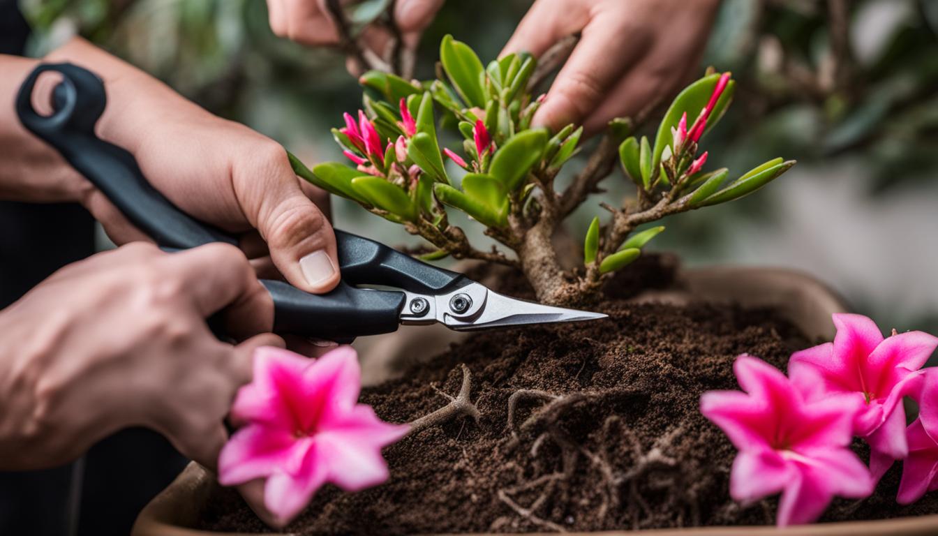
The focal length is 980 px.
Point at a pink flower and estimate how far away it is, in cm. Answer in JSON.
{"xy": [305, 429], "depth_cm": 31.0}
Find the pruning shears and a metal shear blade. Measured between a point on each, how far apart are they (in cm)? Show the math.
Pruning shears: pixel (288, 302), depth ≈ 34.9 cm
Metal shear blade: pixel (483, 310), depth ≈ 36.7 cm
Gap in the image plane ≈ 7.0 cm
Depth gap = 36.7 − 34.9 = 1.8 cm
Distance = √(gap in the image plane² + depth gap²) = √(7.0² + 1.8²) = 7.2 cm
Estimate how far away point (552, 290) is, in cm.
39.4
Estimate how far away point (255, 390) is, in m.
0.299
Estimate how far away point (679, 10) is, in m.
0.464
